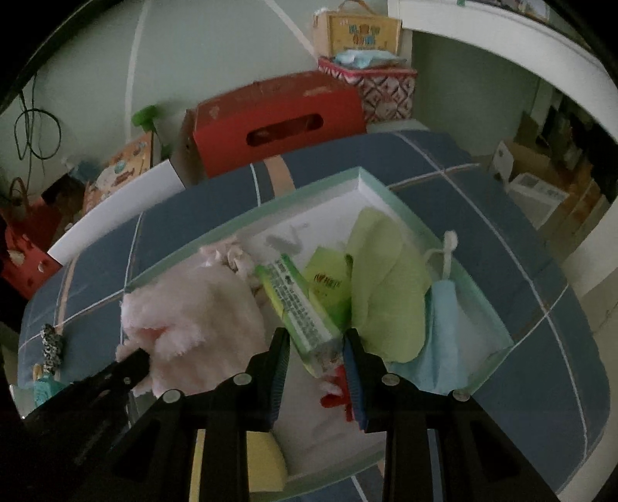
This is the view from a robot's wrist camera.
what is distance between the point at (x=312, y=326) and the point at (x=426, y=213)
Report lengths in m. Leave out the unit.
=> 0.193
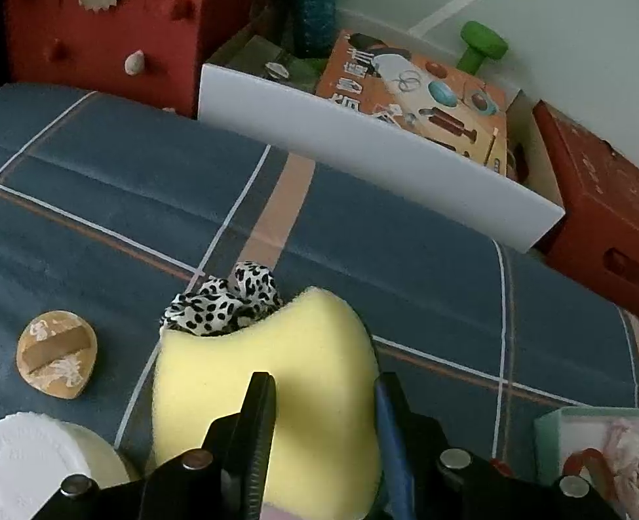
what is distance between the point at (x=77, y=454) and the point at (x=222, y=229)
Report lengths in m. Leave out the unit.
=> 0.206
